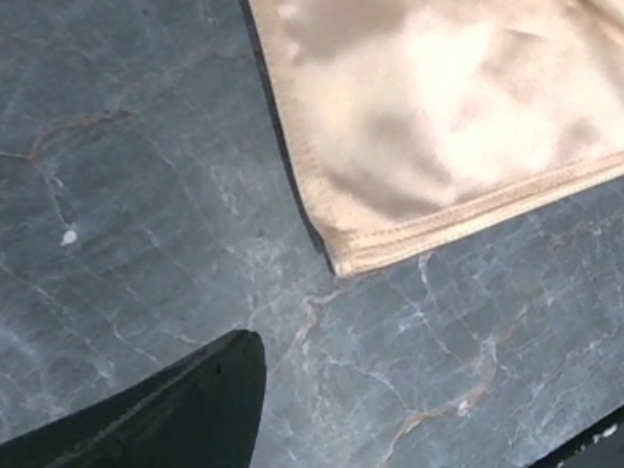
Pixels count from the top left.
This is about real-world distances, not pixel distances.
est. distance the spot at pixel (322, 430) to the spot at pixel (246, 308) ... 2.2 inches.
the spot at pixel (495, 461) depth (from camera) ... 12.3 inches.
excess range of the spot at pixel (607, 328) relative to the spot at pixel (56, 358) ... 3.3 inches.
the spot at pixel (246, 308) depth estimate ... 10.5 inches.
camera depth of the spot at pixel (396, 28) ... 10.9 inches.
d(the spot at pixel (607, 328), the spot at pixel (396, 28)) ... 6.7 inches.
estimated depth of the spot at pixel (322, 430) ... 11.1 inches.
